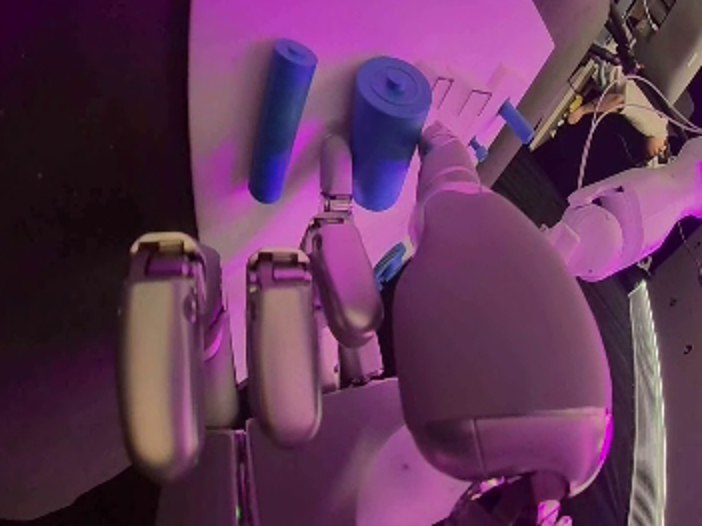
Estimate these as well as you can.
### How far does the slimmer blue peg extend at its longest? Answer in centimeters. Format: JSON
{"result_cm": 4.8}

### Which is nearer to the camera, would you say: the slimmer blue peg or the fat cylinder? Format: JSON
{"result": "slimmer blue peg"}

